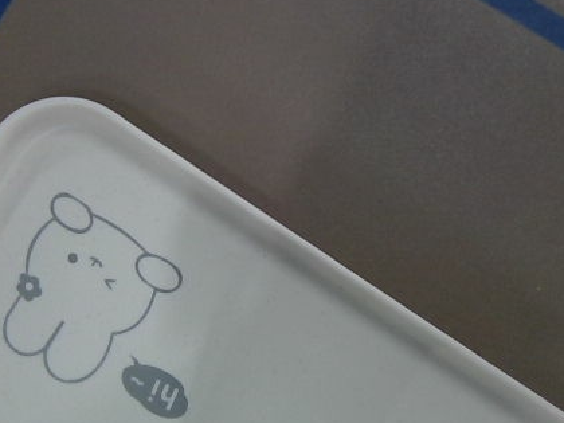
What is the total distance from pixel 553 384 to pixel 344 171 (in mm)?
112

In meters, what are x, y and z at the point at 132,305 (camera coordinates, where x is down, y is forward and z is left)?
(0.036, 0.237, 0.058)

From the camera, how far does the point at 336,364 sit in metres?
0.23

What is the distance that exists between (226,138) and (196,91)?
22 mm

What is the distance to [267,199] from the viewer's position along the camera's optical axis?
24.0cm

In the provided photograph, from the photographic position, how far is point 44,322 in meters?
0.24

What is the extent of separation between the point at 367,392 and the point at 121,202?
119 mm

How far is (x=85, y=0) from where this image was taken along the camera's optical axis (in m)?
0.24

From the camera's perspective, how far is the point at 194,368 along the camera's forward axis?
9.28 inches

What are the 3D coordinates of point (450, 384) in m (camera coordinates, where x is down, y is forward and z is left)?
(0.065, 0.233, -0.063)

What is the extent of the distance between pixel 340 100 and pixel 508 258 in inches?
3.42

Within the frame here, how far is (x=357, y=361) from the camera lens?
9.22 inches

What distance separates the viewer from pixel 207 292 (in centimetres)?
23.6

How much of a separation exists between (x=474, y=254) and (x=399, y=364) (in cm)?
5.0

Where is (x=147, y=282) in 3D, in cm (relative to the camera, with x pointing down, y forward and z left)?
(2.8, 23.7, 5.2)

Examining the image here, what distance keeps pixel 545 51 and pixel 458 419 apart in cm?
14.1

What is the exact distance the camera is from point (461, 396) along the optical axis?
0.765 feet

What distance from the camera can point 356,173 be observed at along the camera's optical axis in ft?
0.79
